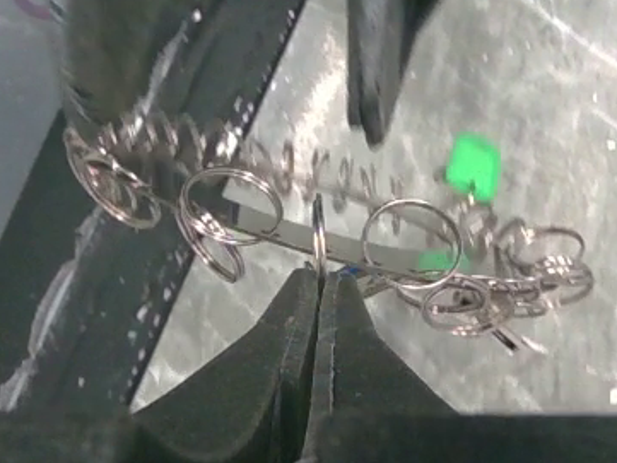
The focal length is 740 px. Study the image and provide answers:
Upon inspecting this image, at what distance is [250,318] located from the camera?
1.467 ft

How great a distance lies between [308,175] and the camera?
44.6cm

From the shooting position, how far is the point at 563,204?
1.385 ft

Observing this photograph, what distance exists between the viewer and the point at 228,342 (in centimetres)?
44.8

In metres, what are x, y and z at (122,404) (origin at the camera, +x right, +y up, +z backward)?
(-0.111, -0.103, -0.454)

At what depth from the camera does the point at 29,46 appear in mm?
488

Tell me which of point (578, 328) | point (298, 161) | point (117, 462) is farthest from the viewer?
point (298, 161)

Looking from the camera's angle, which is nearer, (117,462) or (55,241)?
(117,462)

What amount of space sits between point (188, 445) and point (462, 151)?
38.6 cm

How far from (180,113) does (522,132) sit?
0.210 metres

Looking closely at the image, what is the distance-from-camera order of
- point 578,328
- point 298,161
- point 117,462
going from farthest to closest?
point 298,161 → point 578,328 → point 117,462

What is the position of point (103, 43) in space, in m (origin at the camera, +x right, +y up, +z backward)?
(-0.035, 0.033, -0.129)

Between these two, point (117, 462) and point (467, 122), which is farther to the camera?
point (467, 122)

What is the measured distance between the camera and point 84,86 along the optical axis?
12.6 centimetres

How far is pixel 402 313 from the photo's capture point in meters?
0.431

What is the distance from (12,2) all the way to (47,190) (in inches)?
5.18

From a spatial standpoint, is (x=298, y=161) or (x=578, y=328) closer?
(x=578, y=328)

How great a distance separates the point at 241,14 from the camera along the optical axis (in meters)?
0.467

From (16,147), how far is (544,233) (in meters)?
0.332

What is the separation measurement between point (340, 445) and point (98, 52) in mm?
109

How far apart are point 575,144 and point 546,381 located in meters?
0.138

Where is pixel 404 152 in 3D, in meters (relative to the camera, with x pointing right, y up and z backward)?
(0.058, 0.047, -0.442)

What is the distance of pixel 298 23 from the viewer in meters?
0.463
